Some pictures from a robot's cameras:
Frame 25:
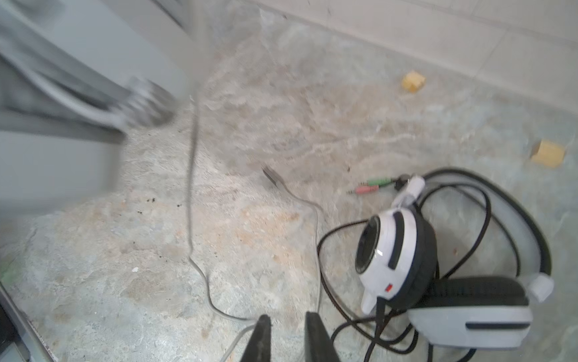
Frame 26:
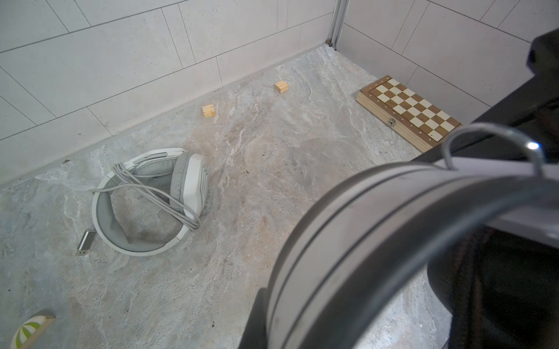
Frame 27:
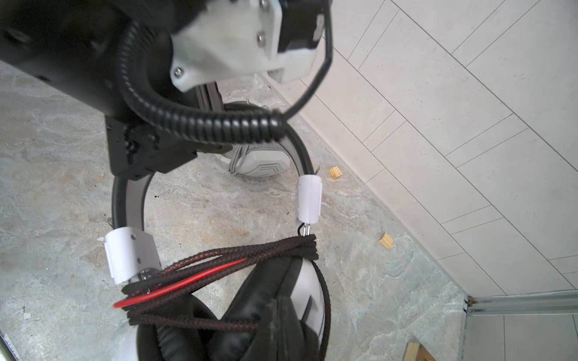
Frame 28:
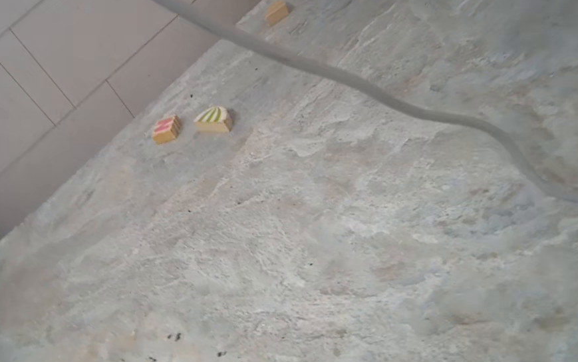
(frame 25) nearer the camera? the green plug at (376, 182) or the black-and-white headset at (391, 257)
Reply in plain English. Looking at the green plug at (376, 182) and the black-and-white headset at (391, 257), the camera sits closer to the black-and-white headset.
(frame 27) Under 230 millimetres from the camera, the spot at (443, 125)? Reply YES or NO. NO
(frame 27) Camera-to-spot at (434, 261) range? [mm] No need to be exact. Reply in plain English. The spot at (434, 261) lies at roughly 615 millimetres from the camera.
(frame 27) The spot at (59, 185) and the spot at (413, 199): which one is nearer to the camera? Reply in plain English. Weighing the spot at (59, 185) against the spot at (413, 199) for camera distance, the nearer is the spot at (59, 185).
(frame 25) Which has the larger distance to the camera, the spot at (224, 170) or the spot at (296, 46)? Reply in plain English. Checking the spot at (224, 170) against the spot at (296, 46), the farther from the camera turns out to be the spot at (296, 46).
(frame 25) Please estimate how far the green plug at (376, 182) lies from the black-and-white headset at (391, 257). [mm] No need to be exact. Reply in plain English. The distance from the green plug at (376, 182) to the black-and-white headset at (391, 257) is 150 millimetres.
